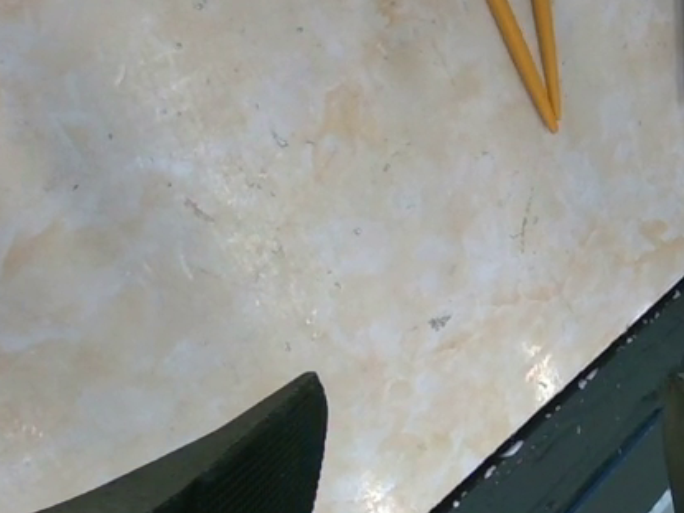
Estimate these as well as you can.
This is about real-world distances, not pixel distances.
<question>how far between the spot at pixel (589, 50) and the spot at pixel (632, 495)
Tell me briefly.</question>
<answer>Around 26.1 cm, point to point.</answer>
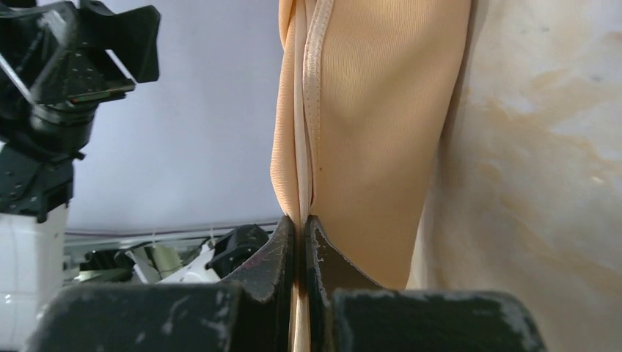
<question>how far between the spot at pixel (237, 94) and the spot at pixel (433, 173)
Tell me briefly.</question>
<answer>Around 49.9 cm, point to point.</answer>
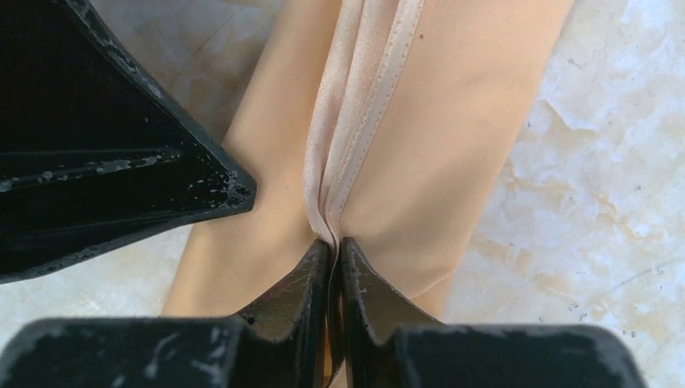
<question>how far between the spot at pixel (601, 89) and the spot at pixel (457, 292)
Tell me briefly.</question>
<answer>Around 10.1 cm, point to point.</answer>
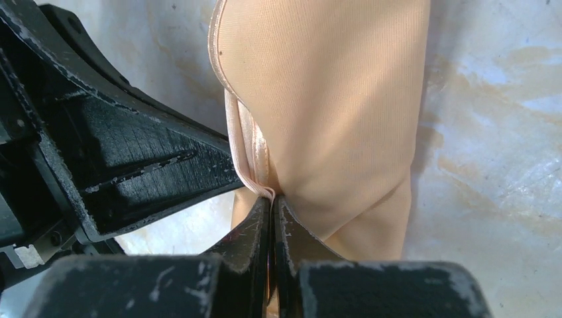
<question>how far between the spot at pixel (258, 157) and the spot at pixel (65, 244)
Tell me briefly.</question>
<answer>Around 9.2 cm, point to point.</answer>
